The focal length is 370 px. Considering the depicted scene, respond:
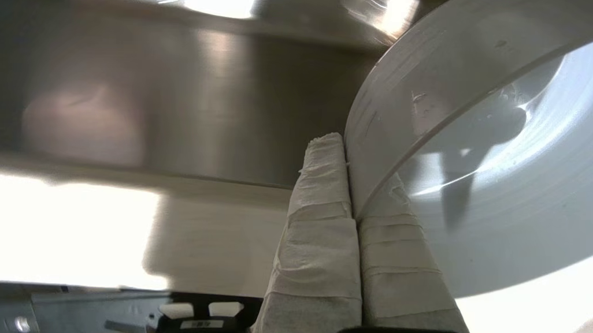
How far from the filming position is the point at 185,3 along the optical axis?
33.3 centimetres

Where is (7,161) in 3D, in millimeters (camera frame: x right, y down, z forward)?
(-150, -3, 197)

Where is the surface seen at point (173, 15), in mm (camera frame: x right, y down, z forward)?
(-112, -137, 340)

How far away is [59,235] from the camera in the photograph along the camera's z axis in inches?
8.76

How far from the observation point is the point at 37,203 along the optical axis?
0.209 metres

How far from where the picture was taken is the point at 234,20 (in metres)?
0.345

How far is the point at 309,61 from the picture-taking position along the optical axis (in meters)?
0.348

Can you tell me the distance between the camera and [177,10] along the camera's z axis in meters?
0.336

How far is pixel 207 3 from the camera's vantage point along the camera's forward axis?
33.6 centimetres

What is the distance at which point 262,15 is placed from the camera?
1.132 feet
